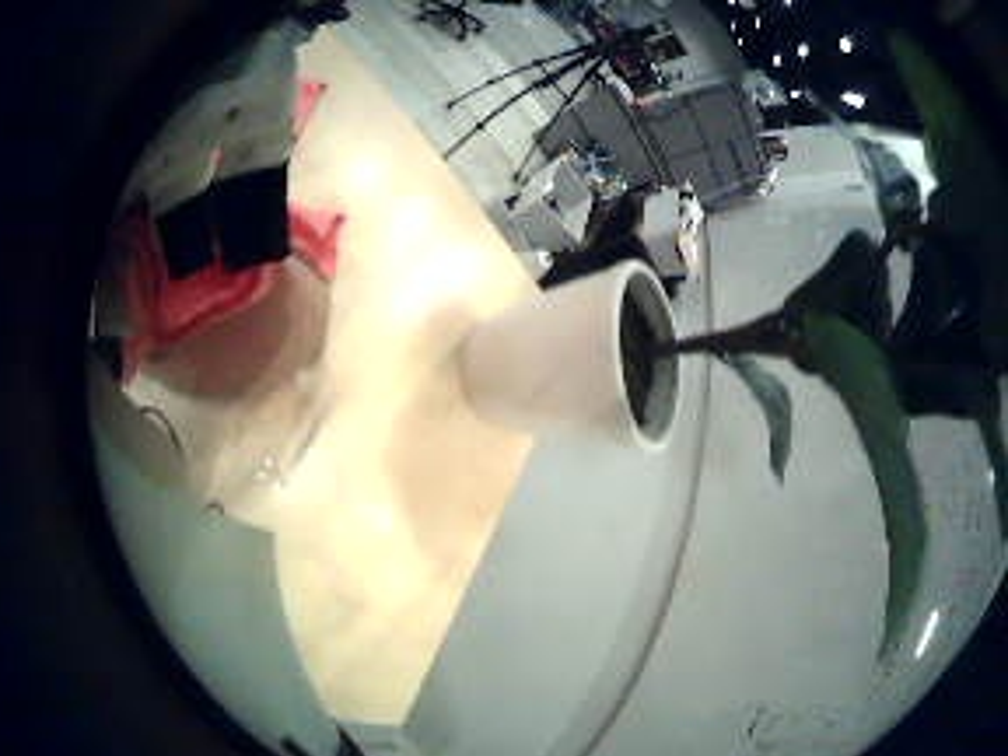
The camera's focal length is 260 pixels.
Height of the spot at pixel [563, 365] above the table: 16.7 cm
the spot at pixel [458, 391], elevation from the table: 0.0 cm
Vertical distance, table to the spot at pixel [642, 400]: 17.4 cm
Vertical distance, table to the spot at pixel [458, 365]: 0.0 cm
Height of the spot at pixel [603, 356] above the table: 20.3 cm
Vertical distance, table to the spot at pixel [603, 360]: 20.3 cm
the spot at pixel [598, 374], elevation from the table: 19.9 cm
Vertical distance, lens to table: 29.6 cm
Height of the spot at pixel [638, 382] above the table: 16.9 cm
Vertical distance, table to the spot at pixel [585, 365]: 18.8 cm
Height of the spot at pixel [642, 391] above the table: 17.3 cm
